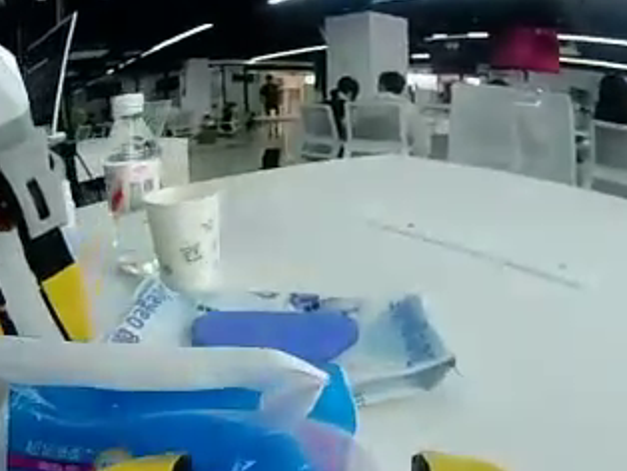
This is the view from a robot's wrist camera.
the paper cup at (x=188, y=238) depth from viewpoint:
0.34 metres
the surface at (x=158, y=158) minus the surface at (x=70, y=338) depth:
0.23 metres
straight-line distance the surface at (x=122, y=160) to the paper cup at (x=188, y=238):
0.11 metres
the surface at (x=546, y=102) depth estimate:
1.31 metres
range the surface at (x=158, y=158) to the surface at (x=236, y=414):
0.32 metres
distance camera to the surface at (x=122, y=160):
0.37 metres
the surface at (x=546, y=102)–the surface at (x=224, y=362) distance:
1.57 metres
the surface at (x=224, y=362) or the surface at (x=434, y=8) farther away:
the surface at (x=434, y=8)
